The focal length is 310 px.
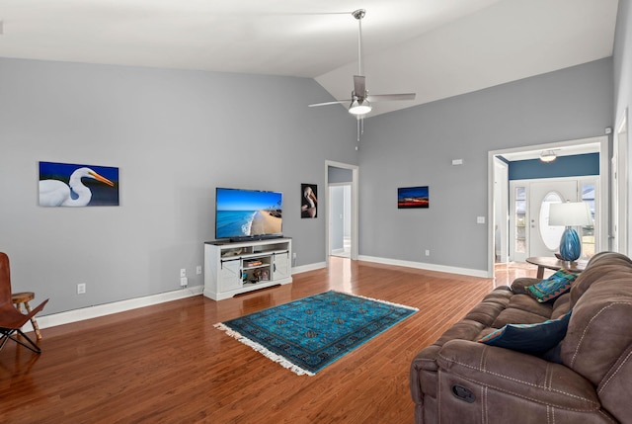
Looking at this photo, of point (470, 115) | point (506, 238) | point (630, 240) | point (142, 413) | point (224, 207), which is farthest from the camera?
point (506, 238)

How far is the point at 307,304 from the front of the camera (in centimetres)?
402

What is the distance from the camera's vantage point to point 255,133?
5.27 m

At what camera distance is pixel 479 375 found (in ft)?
4.31

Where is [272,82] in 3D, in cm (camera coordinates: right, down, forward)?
(-78, -231, 548)

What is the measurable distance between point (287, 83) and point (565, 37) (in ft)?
13.9

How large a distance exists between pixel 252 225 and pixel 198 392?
9.86ft

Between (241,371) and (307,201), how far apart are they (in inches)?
160

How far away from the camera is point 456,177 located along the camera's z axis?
5.96 m

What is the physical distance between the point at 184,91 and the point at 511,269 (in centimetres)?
683

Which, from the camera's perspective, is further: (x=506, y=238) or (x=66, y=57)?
(x=506, y=238)

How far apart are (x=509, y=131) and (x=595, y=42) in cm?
154

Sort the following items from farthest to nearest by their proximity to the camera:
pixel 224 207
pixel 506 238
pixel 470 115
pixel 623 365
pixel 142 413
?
pixel 506 238 → pixel 470 115 → pixel 224 207 → pixel 142 413 → pixel 623 365

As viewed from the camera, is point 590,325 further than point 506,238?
No

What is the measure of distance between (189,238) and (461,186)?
4.93 meters

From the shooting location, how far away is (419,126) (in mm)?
6457

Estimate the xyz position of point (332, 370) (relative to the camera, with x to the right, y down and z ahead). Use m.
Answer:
(0.13, 1.24, 2.41)

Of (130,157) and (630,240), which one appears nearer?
(630,240)

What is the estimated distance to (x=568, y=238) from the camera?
12.3 feet

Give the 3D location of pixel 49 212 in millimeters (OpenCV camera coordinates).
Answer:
(-2881, 11, 3326)

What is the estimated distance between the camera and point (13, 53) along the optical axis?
3.04m

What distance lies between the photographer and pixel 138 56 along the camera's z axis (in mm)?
3641

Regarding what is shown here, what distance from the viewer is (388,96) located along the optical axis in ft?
12.1
